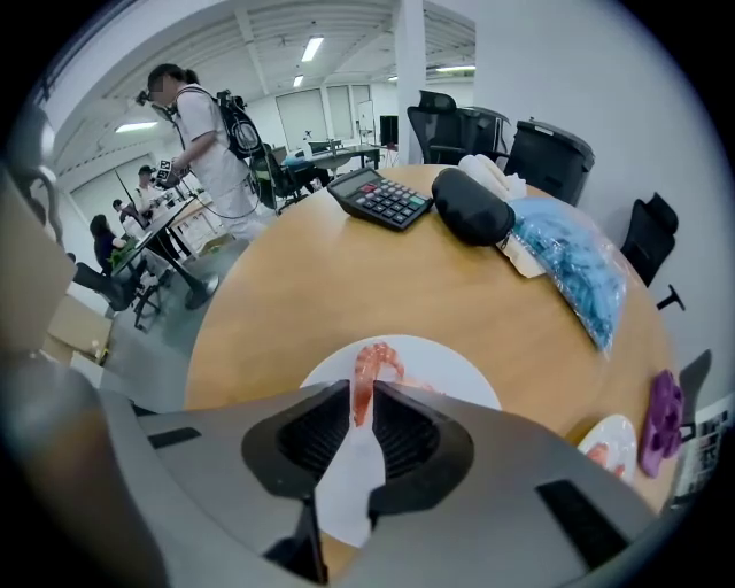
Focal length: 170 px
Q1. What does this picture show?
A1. A gripper holds a shrimp-like piece over a white plate on a wooden table, with a calculator and a bag of blue items nearby and people working in the room behind.

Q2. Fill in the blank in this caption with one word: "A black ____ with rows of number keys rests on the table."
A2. Calculator

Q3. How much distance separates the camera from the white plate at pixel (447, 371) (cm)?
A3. around 11.4 cm

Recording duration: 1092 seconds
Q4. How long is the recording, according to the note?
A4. 1092 seconds

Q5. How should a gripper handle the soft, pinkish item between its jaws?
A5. Grip it gently so that it isn't crushed or torn.

